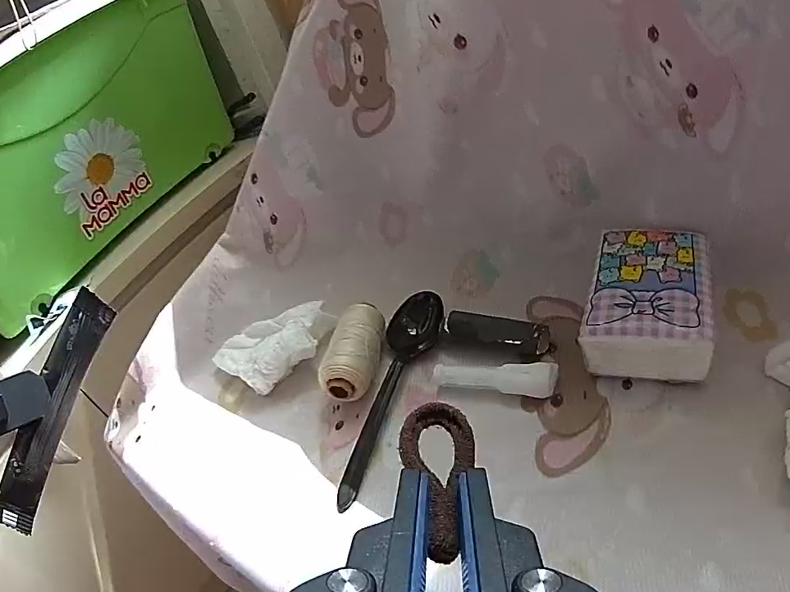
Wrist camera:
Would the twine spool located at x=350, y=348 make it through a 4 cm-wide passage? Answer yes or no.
Yes.
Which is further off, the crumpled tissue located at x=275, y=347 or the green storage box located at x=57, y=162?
The green storage box.
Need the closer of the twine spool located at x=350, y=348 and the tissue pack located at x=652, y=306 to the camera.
The tissue pack.
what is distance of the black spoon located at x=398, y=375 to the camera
~23.4 cm.
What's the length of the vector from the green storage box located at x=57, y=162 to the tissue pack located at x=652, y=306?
~54.9 cm.
